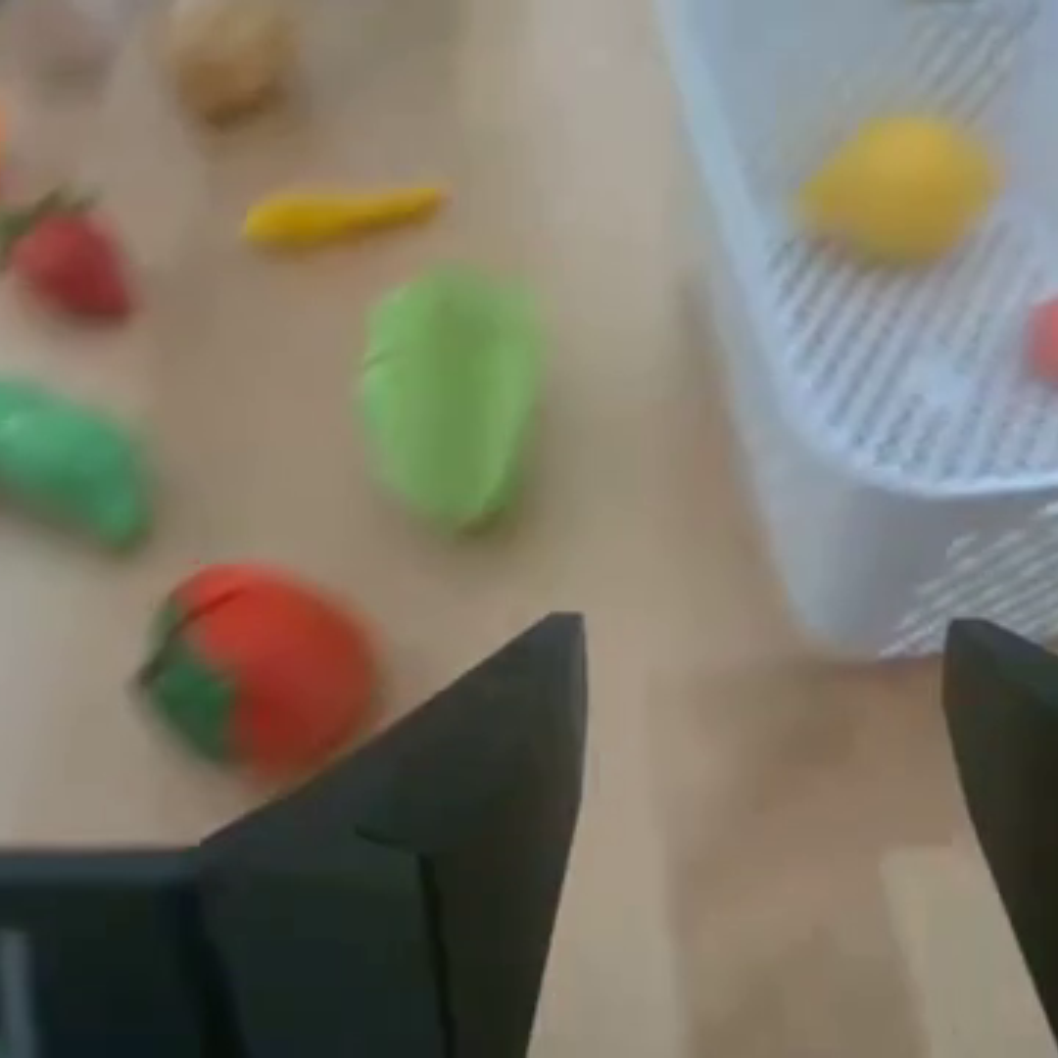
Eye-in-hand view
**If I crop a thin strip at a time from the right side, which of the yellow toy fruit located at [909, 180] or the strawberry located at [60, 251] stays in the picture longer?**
The strawberry.

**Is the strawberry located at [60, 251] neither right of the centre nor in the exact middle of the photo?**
Yes.

